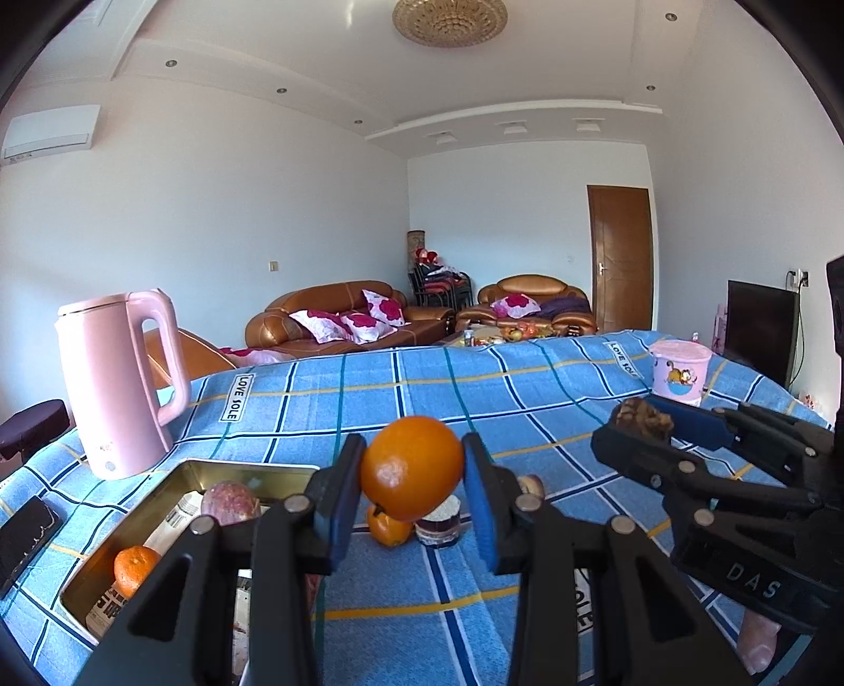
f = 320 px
Operator: Work out how far the reddish fruit at (230, 502) is from the orange at (413, 466).
Robot: They're about 17.5 cm apart.
Operator: How wide does the orange measure?
Robot: 3.6 cm, roughly.
Operator: Give me the depth of the desk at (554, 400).
Robot: I'd estimate 40.7 cm.
Operator: Tell me which of the small jar and the orange sits nearer to the lens.
Robot: The orange, by the look of it.
